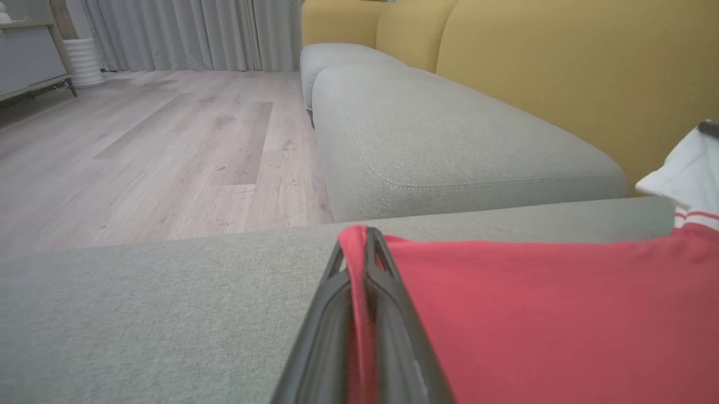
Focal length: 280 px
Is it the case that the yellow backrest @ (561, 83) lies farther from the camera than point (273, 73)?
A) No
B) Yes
A)

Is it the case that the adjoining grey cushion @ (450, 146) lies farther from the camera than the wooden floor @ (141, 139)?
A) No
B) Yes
A)

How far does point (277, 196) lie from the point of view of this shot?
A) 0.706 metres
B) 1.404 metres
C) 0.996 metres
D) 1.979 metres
C)

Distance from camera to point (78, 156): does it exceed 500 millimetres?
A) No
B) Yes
B)

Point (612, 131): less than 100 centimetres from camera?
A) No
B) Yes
B)

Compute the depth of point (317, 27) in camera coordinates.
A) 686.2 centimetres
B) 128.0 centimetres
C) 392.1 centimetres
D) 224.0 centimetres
D)

